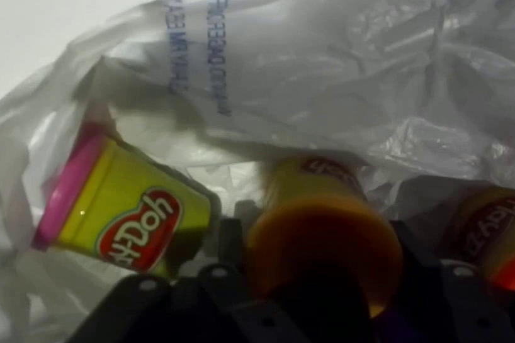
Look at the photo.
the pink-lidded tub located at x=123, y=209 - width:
5.5 cm
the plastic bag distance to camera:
14.7 cm
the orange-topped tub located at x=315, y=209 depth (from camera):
13.9 cm
